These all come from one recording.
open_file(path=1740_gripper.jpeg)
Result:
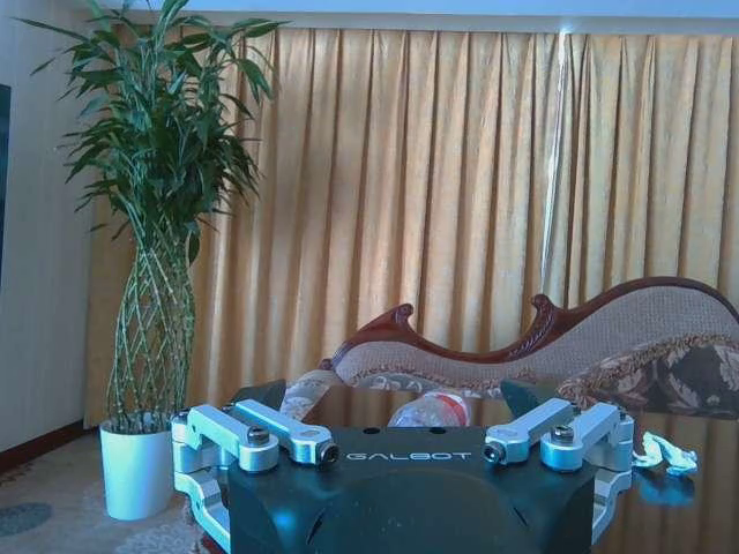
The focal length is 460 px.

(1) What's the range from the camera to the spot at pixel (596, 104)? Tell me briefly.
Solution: Estimated at 2.36 m.
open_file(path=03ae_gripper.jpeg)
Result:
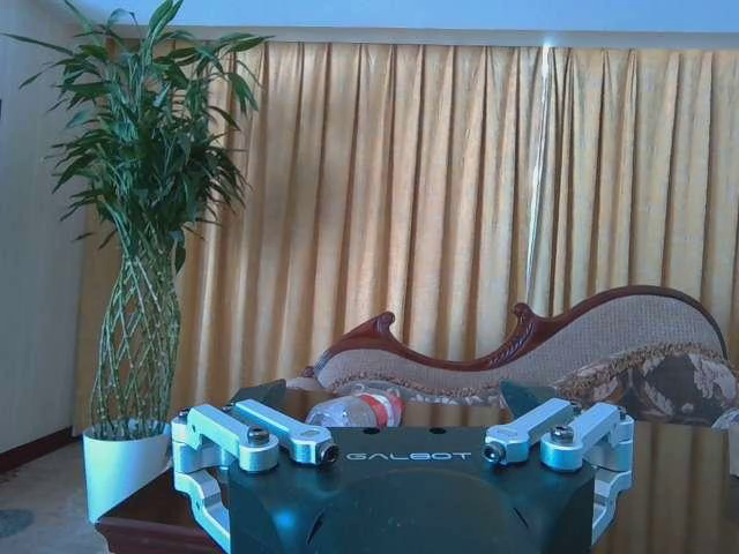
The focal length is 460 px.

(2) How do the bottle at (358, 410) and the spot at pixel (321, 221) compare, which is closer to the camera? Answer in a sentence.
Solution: Pretty sure it's the bottle at (358, 410).
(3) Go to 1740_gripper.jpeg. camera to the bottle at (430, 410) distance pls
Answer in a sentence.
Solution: That's 0.46 m.
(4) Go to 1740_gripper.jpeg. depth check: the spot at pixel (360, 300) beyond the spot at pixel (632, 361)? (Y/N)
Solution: Y
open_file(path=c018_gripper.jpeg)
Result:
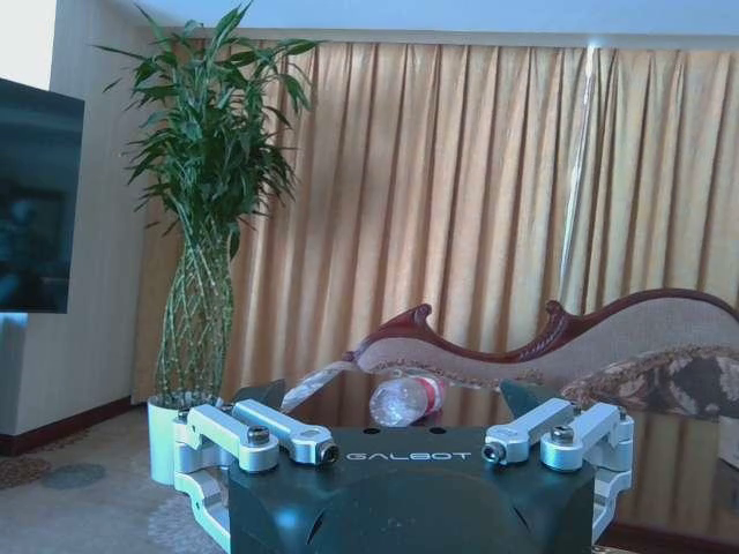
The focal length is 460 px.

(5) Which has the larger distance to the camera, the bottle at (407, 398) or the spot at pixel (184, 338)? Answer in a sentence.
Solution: That would be the spot at pixel (184, 338).
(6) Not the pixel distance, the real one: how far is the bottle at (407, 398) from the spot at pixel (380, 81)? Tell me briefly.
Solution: About 2.39 m, straight-line.
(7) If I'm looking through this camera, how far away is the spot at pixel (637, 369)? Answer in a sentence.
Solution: I'd estimate 1.66 m.
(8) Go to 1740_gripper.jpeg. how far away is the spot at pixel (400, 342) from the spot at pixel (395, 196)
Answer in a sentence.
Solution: It's about 0.90 m.
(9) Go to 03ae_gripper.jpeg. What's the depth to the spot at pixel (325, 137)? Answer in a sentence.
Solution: I'd say 2.49 m.
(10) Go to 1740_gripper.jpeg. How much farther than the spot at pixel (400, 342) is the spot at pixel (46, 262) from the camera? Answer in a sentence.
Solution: My estimate is 0.36 m.
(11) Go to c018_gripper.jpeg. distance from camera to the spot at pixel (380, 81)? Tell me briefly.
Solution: Maybe 2.59 m.
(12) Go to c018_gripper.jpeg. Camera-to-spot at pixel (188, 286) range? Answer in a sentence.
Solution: The camera is 2.00 m from the spot at pixel (188, 286).
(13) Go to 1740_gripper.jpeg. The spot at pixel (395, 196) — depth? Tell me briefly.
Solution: Maybe 2.43 m.
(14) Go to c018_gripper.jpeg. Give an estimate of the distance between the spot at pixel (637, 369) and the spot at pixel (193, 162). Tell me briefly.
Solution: Looks like 1.94 m.
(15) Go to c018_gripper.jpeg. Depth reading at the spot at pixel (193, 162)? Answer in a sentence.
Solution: It's about 1.90 m away.
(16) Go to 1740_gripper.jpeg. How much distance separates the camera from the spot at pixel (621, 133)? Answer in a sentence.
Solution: The depth is 2.35 m.
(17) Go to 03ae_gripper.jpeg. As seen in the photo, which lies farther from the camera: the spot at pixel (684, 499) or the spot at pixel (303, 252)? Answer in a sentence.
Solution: That would be the spot at pixel (303, 252).
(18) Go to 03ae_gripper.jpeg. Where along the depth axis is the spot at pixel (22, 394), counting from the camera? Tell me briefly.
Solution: Somewhere near 2.22 m.
